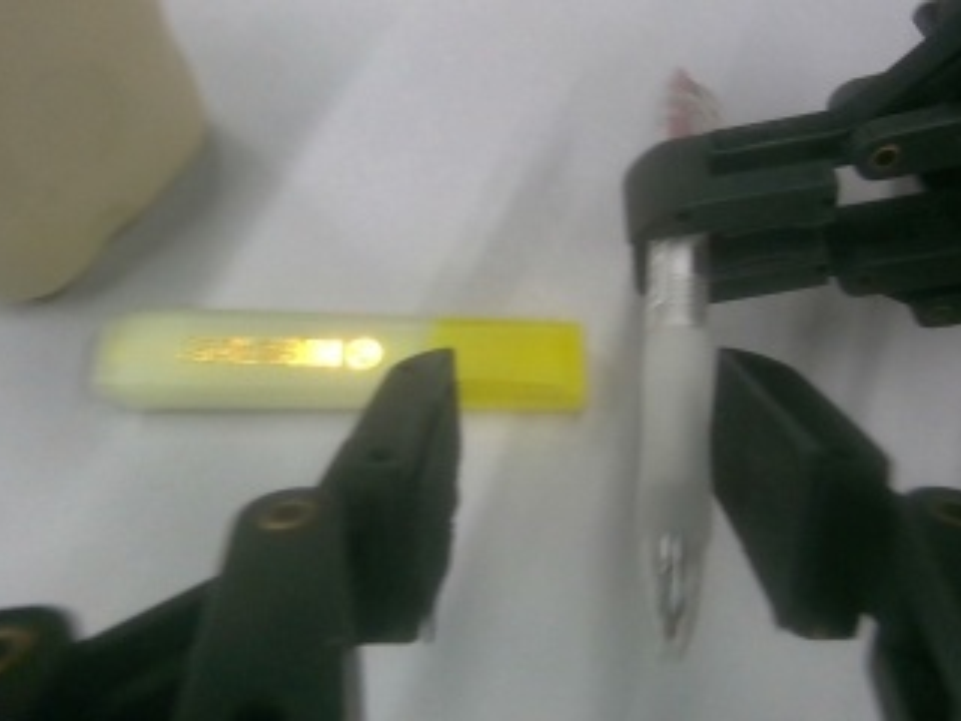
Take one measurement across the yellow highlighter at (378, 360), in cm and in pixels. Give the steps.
Actual size ≈ 11.9 cm
Opposite edges: (97, 358), (584, 362)
Apparent size = √((584 - 97)² + (362 - 358)²) = 487 px
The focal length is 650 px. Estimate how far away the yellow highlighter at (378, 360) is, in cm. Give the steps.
Depth = focal length × actual size / apparent size = 650 × 11.9 / 487 = 15.9 cm
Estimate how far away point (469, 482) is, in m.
0.17
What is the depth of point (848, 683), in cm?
16.9
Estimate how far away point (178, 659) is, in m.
0.06
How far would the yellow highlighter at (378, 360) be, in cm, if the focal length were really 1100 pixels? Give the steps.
Depth = focal length × actual size / apparent size = 1100 × 11.9 / 487 = 26.9 cm
